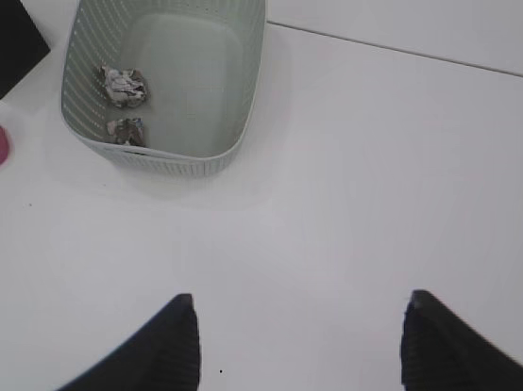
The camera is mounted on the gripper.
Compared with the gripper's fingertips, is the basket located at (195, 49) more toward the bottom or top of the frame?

The basket located at (195, 49) is nearer the top of the frame than the gripper's fingertips.

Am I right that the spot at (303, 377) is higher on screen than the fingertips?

No.

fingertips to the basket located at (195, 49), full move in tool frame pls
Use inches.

That's 4.0 in to the left, 0.9 in up and 16.8 in forward.

